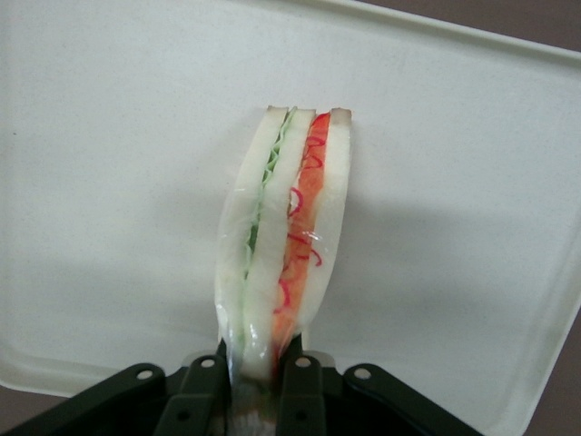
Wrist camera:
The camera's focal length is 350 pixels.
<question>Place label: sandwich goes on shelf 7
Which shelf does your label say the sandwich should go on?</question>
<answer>The label says it should go on shelf 7.</answer>
<question>Say which is nearer to the lens: the tray located at (109,182) or the sandwich located at (286,236).</question>
<answer>The sandwich is nearer the lens.</answer>
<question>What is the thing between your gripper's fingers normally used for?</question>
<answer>Eating.</answer>
<question>need distance the tray located at (109,182) to point (469,401)</question>
<answer>28.3cm</answer>
<question>does the camera sit more than 14cm from point (364,118)
Write 1 for yes and 0 for no.</question>
<answer>1</answer>
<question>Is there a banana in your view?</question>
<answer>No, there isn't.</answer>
<question>Can you see whether point (325,386) or point (337,285) is farther from the camera?</question>
<answer>Looks like point (337,285).</answer>
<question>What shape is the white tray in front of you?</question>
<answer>Rectangular with rounded corners.</answer>
